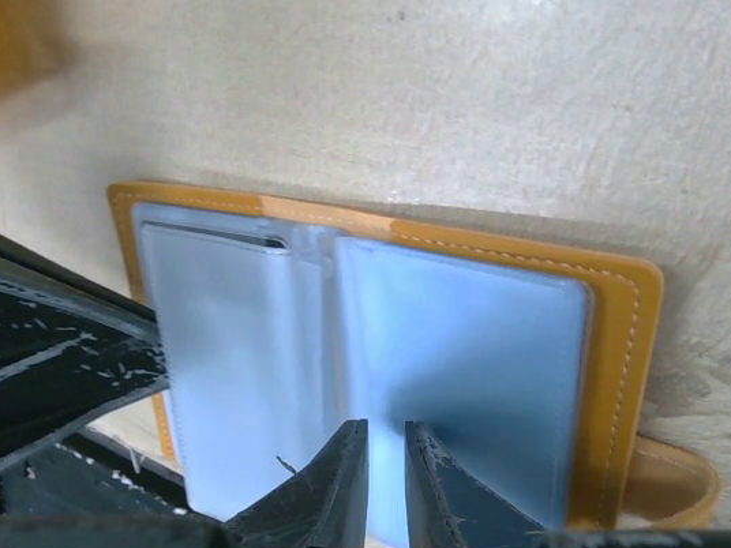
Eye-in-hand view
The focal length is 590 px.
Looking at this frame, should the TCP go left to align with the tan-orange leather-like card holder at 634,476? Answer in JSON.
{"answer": false}
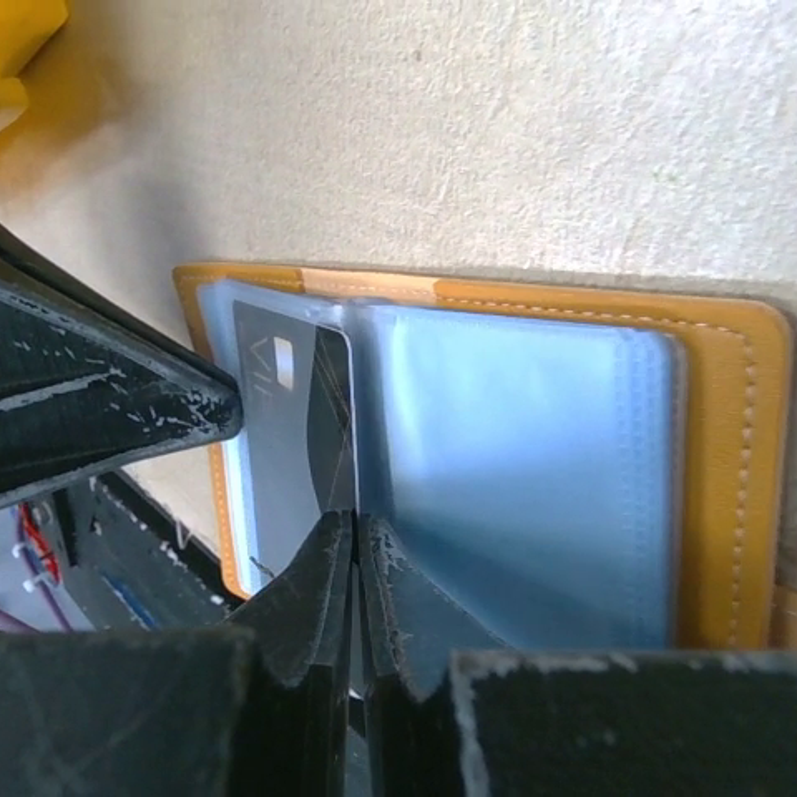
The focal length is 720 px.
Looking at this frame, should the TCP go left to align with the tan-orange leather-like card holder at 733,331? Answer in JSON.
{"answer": false}
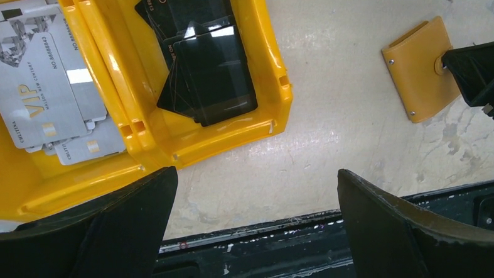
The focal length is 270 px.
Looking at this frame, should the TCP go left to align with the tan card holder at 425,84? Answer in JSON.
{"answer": false}
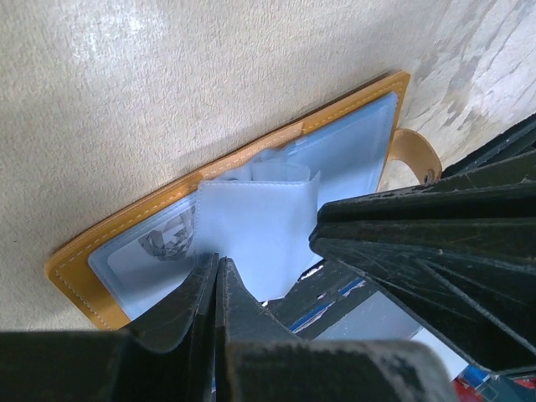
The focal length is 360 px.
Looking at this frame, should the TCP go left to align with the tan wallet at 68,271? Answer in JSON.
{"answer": true}
